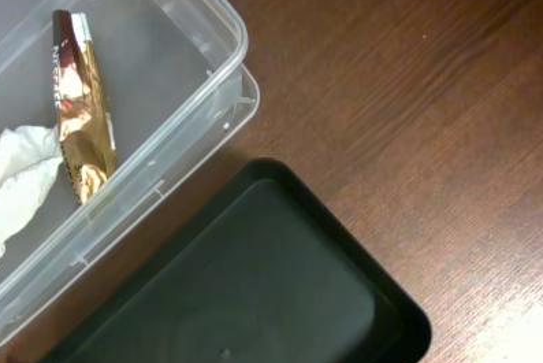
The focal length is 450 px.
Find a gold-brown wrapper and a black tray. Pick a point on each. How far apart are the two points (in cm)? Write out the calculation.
Gold-brown wrapper: at (78, 89), depth ~ 32.8 cm
Black tray: at (257, 333), depth ~ 36.0 cm
Gap in the image plane ~ 23.1 cm
Depth gap = 36.0 - 32.8 = 3.2 cm
Distance = sqrt(gap in the image plane**2 + depth gap**2) = sqrt(23.1**2 + 3.2**2) = 23.3 cm
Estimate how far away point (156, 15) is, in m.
0.376
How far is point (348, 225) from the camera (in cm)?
35.7
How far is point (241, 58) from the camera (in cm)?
26.7
